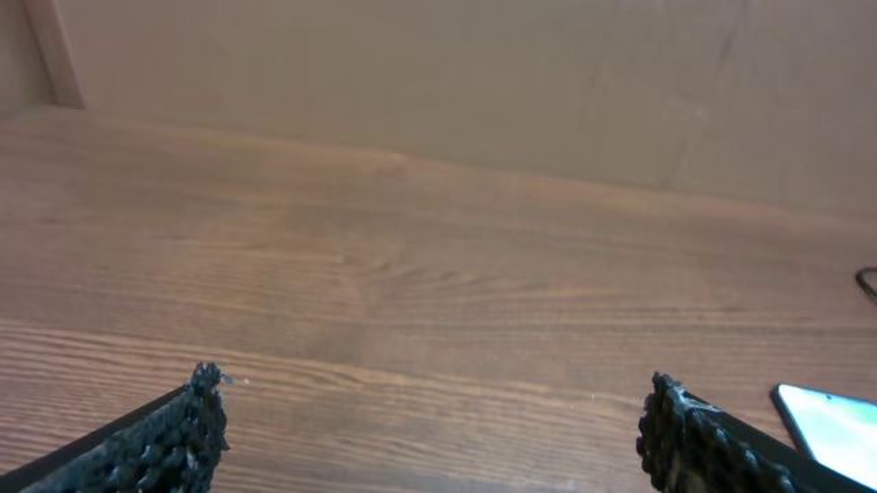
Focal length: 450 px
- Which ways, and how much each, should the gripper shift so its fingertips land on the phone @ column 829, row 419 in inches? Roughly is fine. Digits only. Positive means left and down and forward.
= -11, 7, 6
